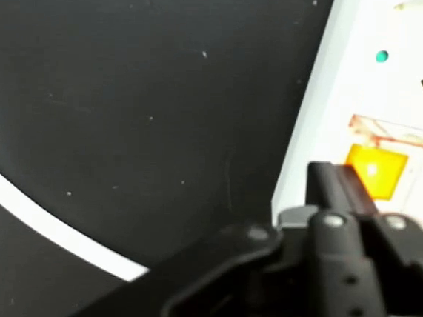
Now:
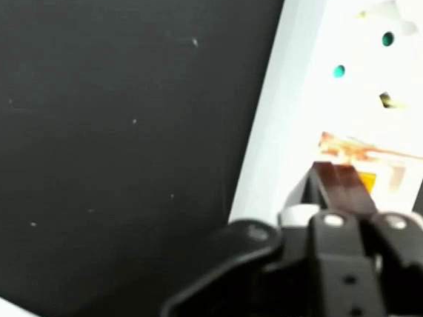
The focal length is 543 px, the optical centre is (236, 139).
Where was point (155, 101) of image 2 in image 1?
[175, 98]
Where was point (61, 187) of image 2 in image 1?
[97, 160]
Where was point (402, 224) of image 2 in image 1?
on the gripper
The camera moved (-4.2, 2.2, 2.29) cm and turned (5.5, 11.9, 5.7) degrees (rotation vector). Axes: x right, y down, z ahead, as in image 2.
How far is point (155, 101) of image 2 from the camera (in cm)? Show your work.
In image 1: (175, 98)
Lens distortion: small
Without the rotation = (175, 98) rotated by (-5.5, -11.9, -5.7) degrees = (55, 162)
Parallax in x = 55 - 155 = -100 px
Pixels from centre = 55 - 236 = -181 px
Depth = (focal length · move right - pixels from centre · move ahead) / parallax = (543 · (-4.2) - (-181) · 2.29) / (-100) = (-2280.6 - (-414.49)) / (-100) = -1866.11 / (-100) = 18.7 cm
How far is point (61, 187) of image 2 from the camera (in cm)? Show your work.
In image 1: (97, 160)
Lens distortion: small
Without the rotation = (97, 160) rotated by (-5.5, -11.9, -5.7) degrees = (-28, 237)
Parallax in x = -28 - 61 = -89 px
Pixels from centre = -28 - 236 = -264 px
Depth = (focal length · move right - pixels from centre · move ahead) / parallax = (543 · (-4.2) - (-264) · 2.29) / (-89) = (-2280.6 - (-604.56)) / (-89) = -1676.04 / (-89) = 18.8 cm
